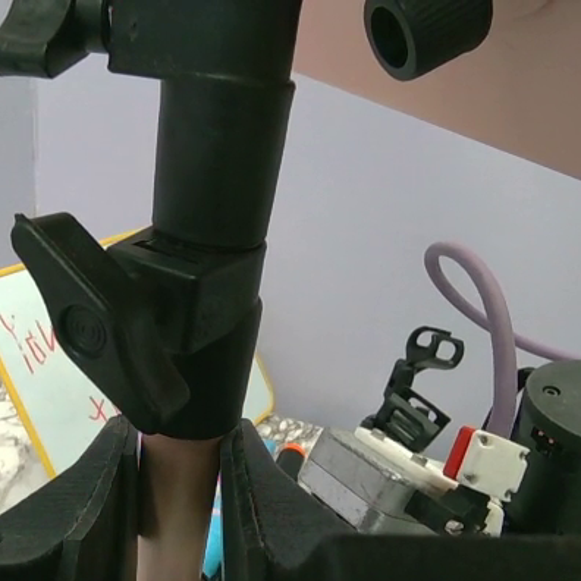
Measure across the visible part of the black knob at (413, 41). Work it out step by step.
Physical size: about 2.0 cm
Edges: (368, 41), (481, 41)
Apparent size = 481 - 368 = 113 px
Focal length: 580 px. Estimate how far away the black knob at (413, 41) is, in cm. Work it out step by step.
Distance from the camera = focal length * physical size / apparent size = 580 * 2.0 / 113 = 10.3 cm
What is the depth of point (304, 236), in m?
0.718
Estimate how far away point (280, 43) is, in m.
0.086
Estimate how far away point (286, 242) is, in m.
0.729
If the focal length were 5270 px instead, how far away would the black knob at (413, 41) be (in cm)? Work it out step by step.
Distance from the camera = focal length * physical size / apparent size = 5270 * 2.0 / 113 = 93.3 cm
